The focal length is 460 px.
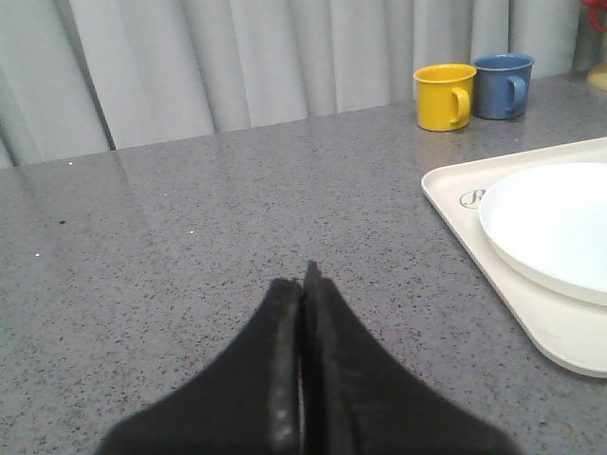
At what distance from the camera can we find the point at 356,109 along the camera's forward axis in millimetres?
726

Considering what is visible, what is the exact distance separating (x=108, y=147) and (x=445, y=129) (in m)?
0.49

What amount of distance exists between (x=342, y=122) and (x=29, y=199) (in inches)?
16.95

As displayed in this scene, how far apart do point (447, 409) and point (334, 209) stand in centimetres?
40.7

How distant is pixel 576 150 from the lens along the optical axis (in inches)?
19.57

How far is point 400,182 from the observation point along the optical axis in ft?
1.66

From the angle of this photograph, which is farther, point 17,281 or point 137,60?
point 137,60

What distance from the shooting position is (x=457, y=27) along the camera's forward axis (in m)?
0.69

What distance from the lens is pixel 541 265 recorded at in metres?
0.35

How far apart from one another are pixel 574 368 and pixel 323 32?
54.2 centimetres

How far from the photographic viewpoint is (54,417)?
11.69 inches

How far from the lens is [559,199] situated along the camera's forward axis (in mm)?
424

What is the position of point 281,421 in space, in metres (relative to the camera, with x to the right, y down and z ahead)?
(-0.003, 0.029, 0.063)

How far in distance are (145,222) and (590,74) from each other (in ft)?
2.19

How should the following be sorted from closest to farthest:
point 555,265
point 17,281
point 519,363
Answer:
point 519,363 < point 555,265 < point 17,281

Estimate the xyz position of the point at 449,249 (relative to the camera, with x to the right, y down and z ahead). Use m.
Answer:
(0.121, 0.036, 0.390)

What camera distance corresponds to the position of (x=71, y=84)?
658 mm

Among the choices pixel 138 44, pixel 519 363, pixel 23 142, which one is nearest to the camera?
pixel 519 363

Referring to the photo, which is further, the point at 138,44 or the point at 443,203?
the point at 138,44

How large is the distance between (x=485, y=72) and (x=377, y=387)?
23.64 inches

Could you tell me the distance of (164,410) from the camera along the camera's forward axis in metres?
0.06

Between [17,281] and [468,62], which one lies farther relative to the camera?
[468,62]

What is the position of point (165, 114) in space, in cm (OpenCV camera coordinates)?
(-20.5, -13.6, 68.9)
